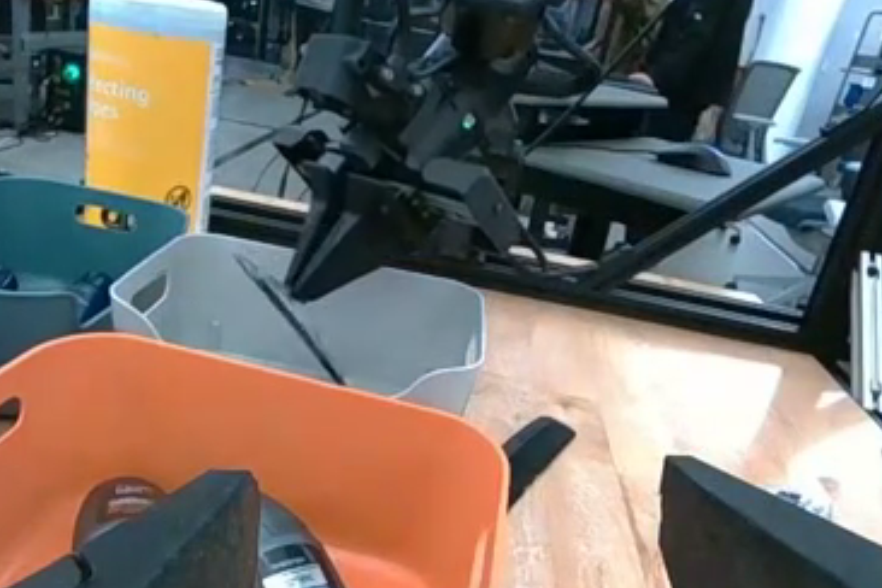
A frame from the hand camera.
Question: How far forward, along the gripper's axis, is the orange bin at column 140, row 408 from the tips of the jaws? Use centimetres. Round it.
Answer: ~23 cm

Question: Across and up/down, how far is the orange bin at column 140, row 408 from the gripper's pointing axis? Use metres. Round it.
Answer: 0.12 m to the left; 0.09 m down

